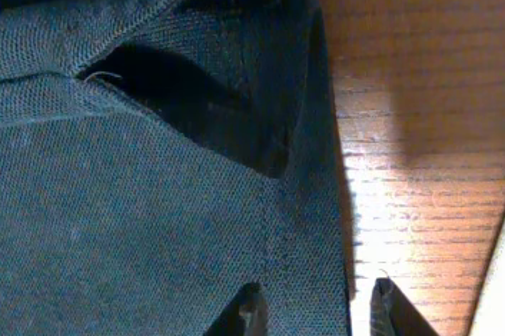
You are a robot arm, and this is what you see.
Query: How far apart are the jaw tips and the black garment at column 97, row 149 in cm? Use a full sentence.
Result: The distance from the fingertips to the black garment is 7 cm.
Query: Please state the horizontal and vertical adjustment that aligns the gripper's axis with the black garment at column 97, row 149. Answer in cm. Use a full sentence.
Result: To line the gripper up with the black garment at column 97, row 149 in its own frame, it should move 6 cm to the left and 2 cm up.
